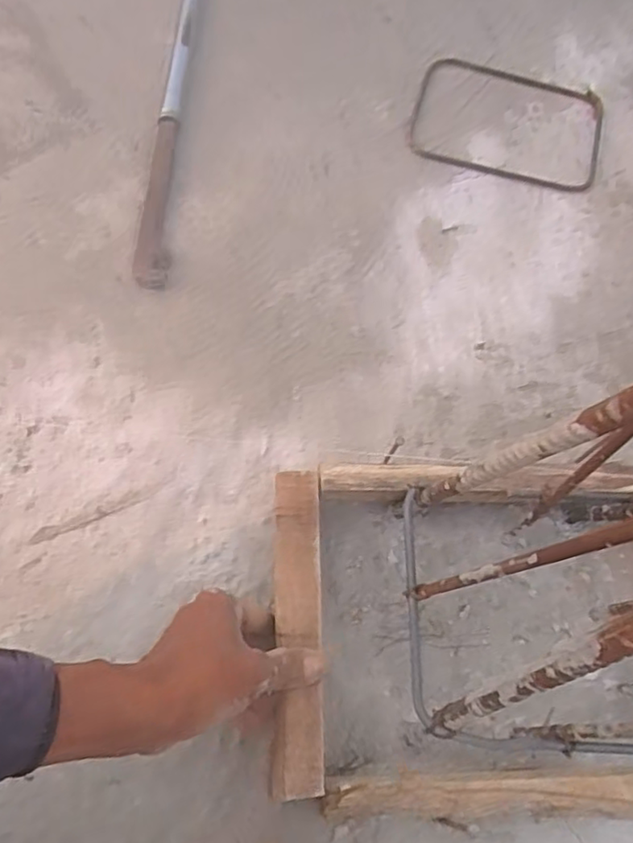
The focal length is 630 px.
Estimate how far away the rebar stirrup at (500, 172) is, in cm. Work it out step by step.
Edge pixels: (414, 102), (600, 145)
Real size ~ 24.1 cm
Apparent size = sqrt((600 - 414)**2 + (145 - 102)**2) = 191 px
Distance = focal length * real size / apparent size = 630 * 24.1 / 191 = 79.5 cm
